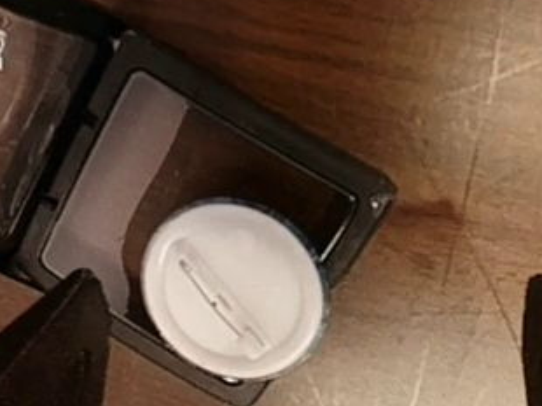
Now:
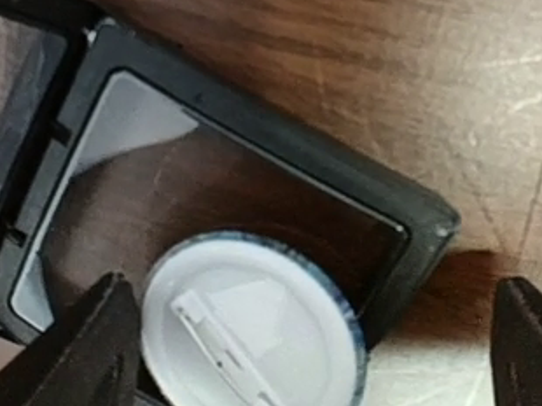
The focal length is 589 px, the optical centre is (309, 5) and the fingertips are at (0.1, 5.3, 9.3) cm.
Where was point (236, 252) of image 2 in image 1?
[227, 213]
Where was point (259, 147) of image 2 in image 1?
[246, 132]
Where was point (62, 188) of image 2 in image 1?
[88, 163]
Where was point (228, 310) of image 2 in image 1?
[221, 260]
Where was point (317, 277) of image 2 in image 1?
[291, 230]
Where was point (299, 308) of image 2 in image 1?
[278, 257]
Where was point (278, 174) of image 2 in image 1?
[261, 152]
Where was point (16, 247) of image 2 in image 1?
[49, 211]
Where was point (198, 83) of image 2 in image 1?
[198, 81]
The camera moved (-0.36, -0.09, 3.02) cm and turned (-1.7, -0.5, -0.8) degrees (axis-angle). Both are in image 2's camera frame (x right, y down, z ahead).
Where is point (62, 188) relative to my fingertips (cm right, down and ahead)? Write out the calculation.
In image 1: (88, 163)
Lens distortion: too large to triangulate
Estimated depth: about 9.8 cm
Right of the camera: about -4.5 cm
Down from the camera: about 3.3 cm
Offset = (right, down, depth) - fingertips = (-4.5, 3.3, 9.8) - (0.1, 5.3, 9.3) = (-4.6, -2.0, 0.5) cm
Between the fingers? maybe
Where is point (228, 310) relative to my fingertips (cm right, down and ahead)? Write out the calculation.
In image 1: (221, 260)
Lens distortion: too large to triangulate
Estimated depth: about 8.9 cm
Right of the camera: about -1.4 cm
Down from the camera: about 5.1 cm
Offset = (right, down, depth) - fingertips = (-1.4, 5.1, 8.9) - (0.1, 5.3, 9.3) = (-1.5, -0.2, -0.4) cm
Between the fingers? yes
